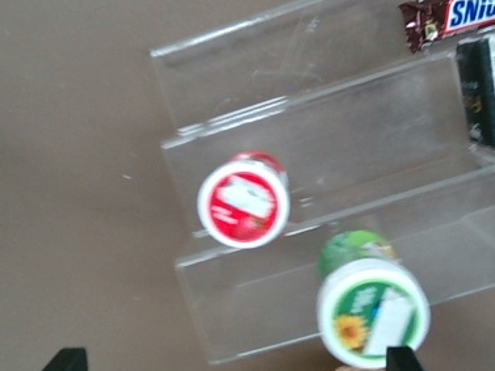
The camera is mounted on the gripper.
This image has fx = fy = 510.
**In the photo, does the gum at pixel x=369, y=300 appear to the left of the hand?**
no

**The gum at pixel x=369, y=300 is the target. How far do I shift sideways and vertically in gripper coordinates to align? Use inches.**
You'd move 2.3 inches to the right and 0.9 inches down.

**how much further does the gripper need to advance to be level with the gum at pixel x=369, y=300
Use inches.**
About 3.9 inches, forward only.

